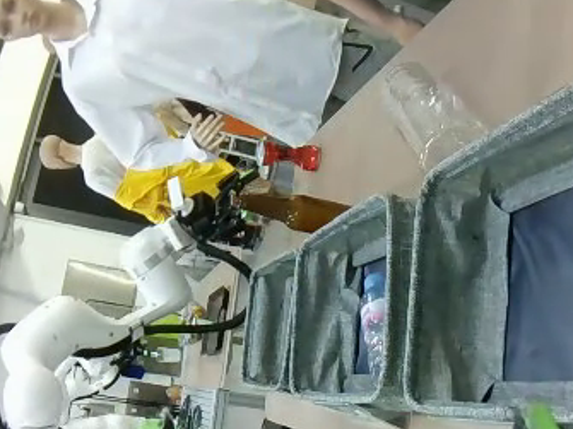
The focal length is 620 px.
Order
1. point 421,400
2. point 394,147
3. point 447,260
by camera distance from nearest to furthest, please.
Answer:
point 421,400 → point 447,260 → point 394,147

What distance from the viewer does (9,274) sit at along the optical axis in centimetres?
505.7

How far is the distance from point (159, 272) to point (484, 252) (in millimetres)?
831

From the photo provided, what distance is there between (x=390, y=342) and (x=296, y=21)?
3.687 ft

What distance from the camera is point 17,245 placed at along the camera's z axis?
5.14 meters

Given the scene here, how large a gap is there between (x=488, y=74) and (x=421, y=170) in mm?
161

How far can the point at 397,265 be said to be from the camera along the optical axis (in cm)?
60.6

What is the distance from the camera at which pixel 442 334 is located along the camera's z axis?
0.55 metres

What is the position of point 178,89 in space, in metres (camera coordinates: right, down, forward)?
(-0.277, -0.321, 1.557)

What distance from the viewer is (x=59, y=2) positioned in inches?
57.59

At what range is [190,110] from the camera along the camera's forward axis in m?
1.77

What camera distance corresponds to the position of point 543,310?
0.48m

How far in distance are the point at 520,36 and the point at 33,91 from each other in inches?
186.41

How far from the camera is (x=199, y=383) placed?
272.7cm

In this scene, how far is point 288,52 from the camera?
1.51 metres

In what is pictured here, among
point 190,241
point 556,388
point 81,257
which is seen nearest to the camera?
point 556,388

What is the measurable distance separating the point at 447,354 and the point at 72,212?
5.20 meters

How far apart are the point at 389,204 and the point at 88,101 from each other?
118.5 cm

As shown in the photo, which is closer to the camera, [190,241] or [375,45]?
[190,241]

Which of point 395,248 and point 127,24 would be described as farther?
point 127,24

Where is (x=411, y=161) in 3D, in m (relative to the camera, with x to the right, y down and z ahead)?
(0.165, -0.072, 0.813)

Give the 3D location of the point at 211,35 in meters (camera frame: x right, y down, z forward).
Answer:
(-0.189, -0.446, 1.493)

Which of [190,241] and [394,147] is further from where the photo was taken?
[190,241]
